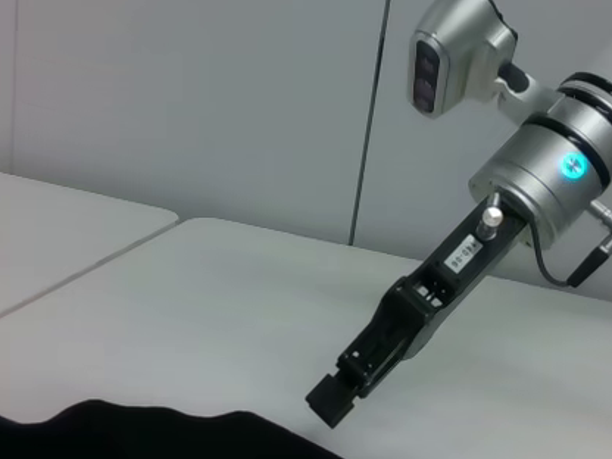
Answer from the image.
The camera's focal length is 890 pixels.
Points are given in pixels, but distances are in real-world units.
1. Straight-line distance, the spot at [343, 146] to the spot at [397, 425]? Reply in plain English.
The straight-line distance between the spot at [343, 146] and the spot at [397, 425] is 39.9 cm.
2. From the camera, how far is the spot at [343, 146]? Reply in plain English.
The distance between the lens and the spot at [343, 146] is 87.1 cm.
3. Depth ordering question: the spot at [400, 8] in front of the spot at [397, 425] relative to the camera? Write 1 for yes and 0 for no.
0
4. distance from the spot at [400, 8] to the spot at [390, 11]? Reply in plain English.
Between the spot at [400, 8] and the spot at [390, 11], the distance is 1.0 cm.
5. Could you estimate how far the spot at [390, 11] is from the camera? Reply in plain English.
From the viewpoint of this photo, the spot at [390, 11] is 83.1 cm away.
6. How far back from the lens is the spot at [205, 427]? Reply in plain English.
The spot at [205, 427] lies at roughly 46.9 cm from the camera.
